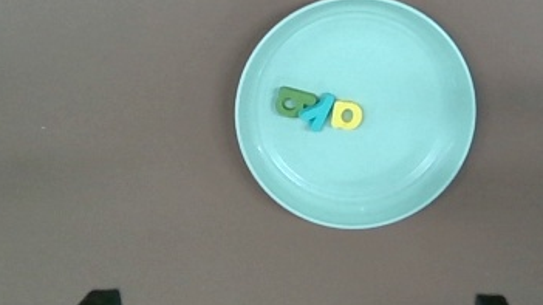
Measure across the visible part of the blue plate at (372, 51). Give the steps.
True size ~ 19.8 cm
Edge pixels: (235, 112), (475, 112)
Size in the image = 475 - 235 = 240 px
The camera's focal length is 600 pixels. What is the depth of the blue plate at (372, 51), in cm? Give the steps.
Distance = focal length * true size / size in the image = 600 * 19.8 / 240 = 49.5 cm
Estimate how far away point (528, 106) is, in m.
0.523
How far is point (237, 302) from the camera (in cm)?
55.0
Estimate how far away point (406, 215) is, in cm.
51.3
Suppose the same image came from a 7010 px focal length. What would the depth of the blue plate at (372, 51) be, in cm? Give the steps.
Distance = focal length * true size / size in the image = 7010 * 19.8 / 240 = 578.3 cm
